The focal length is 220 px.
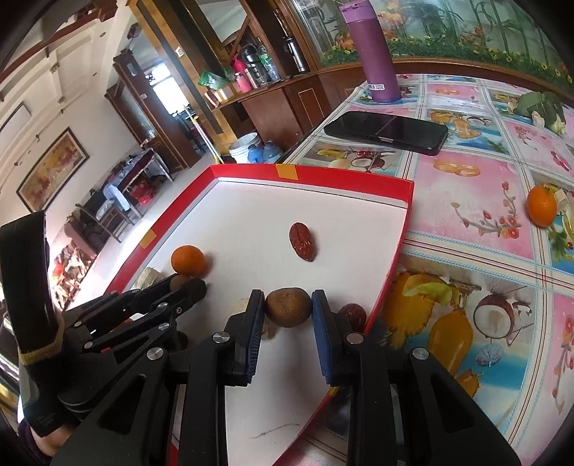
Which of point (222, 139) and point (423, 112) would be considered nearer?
point (423, 112)

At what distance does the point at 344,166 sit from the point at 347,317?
0.183 m

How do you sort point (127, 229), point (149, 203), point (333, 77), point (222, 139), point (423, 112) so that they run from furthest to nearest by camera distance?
point (149, 203), point (127, 229), point (222, 139), point (333, 77), point (423, 112)

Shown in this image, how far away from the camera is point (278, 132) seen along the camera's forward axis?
4.881 ft

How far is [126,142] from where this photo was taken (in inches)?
135.93

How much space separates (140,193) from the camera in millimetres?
3219

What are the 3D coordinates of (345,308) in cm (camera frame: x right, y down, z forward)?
(3.4, 3.9, 11.6)

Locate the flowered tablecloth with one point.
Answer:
(484,200)

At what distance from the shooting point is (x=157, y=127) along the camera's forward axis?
279.2 centimetres

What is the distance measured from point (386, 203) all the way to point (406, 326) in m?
0.100

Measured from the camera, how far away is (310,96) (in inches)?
46.95

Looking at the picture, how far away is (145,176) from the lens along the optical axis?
11.032 feet

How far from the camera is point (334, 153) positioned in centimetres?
26.3

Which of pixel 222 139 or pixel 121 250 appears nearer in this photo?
pixel 222 139

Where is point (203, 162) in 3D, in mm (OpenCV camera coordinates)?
(-1285, -1206, 3145)

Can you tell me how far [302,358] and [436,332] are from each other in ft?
0.270

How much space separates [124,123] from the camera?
10.747 feet

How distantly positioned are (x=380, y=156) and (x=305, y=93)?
1.265 metres
